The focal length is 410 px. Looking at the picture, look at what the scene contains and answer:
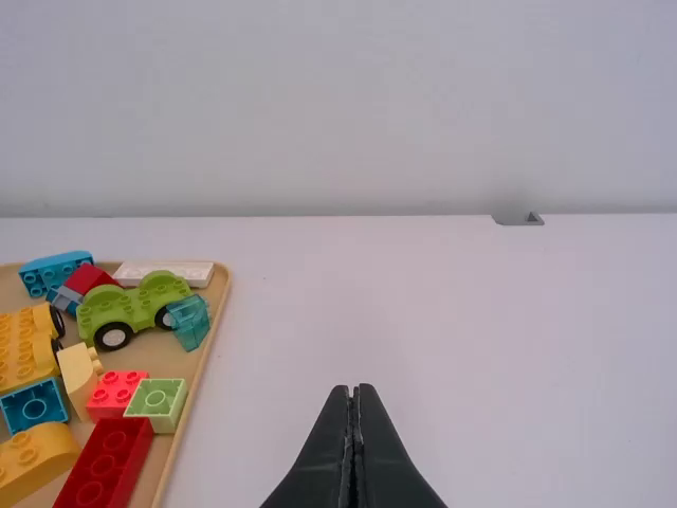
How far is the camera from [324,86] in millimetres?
502

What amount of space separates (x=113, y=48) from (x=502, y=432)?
0.551 m

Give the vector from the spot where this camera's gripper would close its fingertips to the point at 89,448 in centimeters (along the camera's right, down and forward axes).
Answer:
(-16.0, 8.3, 15.8)

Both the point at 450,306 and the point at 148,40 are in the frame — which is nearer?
the point at 450,306

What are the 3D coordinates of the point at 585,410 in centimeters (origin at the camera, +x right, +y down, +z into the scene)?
(18.0, 11.5, 31.0)

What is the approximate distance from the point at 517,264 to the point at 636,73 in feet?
0.943

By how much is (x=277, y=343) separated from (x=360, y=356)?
7.4 centimetres

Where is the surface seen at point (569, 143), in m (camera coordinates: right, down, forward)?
(0.298, -0.154, 0.550)

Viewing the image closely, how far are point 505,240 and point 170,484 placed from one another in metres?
0.432

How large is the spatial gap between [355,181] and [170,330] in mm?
313

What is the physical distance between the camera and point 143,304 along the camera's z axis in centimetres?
36.6

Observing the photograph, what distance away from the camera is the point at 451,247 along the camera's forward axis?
0.501 metres

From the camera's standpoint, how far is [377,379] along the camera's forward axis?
0.334 m

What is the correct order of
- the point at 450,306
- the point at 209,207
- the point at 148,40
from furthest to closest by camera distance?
the point at 209,207, the point at 148,40, the point at 450,306

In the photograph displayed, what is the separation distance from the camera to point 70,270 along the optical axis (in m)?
0.410

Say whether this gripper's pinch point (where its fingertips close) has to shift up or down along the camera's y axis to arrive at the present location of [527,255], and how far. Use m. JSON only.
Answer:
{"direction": "up", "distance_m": 0.037}

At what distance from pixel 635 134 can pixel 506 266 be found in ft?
0.919

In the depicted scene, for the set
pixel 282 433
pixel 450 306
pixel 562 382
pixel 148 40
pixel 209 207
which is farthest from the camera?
pixel 209 207

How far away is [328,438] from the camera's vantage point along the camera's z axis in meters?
0.067

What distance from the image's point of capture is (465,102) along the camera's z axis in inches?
20.36

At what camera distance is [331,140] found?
53.7 centimetres

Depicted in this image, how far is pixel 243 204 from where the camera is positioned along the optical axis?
0.581 meters

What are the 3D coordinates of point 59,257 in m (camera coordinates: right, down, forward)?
(-0.291, 0.000, 0.413)

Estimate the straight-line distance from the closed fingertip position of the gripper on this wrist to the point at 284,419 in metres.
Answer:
0.228

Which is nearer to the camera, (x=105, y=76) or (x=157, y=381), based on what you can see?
(x=157, y=381)

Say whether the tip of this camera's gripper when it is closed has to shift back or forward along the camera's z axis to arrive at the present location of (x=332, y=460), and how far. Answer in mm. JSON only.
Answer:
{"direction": "back", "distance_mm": 34}

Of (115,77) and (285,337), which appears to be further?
(115,77)
